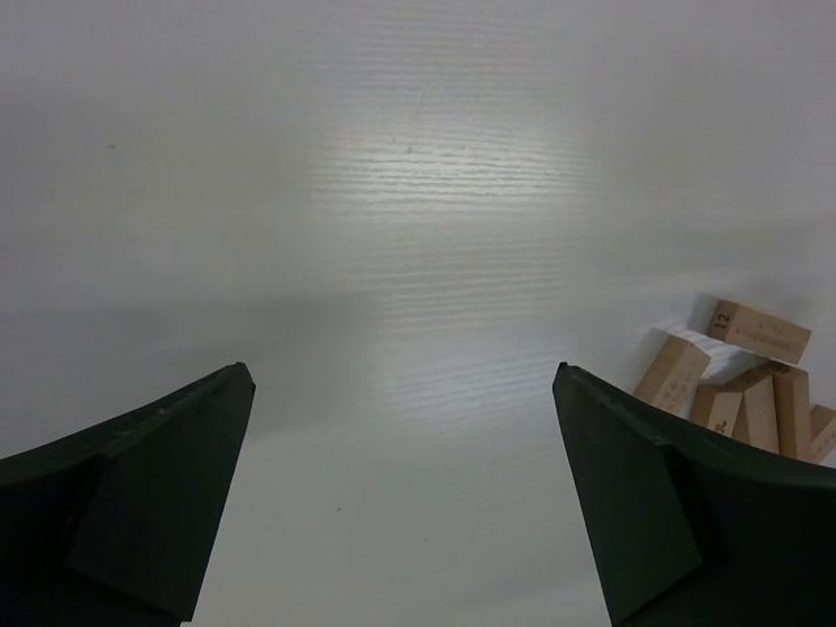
Q: please estimate depth for the wood block at <745, 327>
A: The camera is 31.1 cm from the wood block at <745, 327>.
Q: In order to align with the wood block at <745, 327>, should the arm translate left or right?
A: Confirmed: right.
